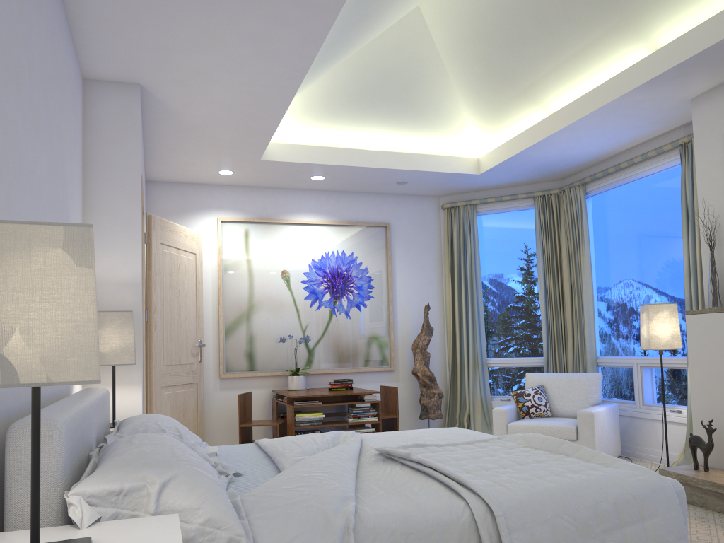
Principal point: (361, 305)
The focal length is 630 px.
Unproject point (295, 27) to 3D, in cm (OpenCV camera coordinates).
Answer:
(-32, -133, 300)

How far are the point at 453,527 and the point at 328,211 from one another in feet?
15.3

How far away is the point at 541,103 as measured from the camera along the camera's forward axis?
479 centimetres

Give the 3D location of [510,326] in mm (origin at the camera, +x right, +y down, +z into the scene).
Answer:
(1467, 209, 6173)

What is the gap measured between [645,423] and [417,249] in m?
2.65

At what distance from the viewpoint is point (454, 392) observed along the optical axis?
20.6ft

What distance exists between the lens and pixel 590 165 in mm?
5507

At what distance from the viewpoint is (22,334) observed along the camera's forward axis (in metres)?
1.01

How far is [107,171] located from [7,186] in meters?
1.93

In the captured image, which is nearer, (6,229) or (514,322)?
(6,229)

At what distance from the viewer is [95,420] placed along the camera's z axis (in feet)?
7.17

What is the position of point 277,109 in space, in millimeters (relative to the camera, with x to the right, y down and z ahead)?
(-541, -1254, 4008)

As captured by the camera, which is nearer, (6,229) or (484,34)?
(6,229)

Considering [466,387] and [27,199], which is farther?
[466,387]

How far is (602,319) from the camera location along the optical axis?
555 cm

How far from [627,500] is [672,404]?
10.6ft

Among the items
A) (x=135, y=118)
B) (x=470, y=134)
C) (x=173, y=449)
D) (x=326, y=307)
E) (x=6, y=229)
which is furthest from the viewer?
(x=326, y=307)

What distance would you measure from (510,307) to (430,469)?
434 centimetres

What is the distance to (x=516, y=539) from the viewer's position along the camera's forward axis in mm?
1747

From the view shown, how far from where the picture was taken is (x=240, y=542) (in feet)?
4.79

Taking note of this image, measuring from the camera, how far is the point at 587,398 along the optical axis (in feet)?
16.3

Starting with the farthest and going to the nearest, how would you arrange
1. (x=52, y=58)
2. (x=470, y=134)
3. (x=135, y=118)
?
(x=470, y=134)
(x=135, y=118)
(x=52, y=58)

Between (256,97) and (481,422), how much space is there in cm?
378
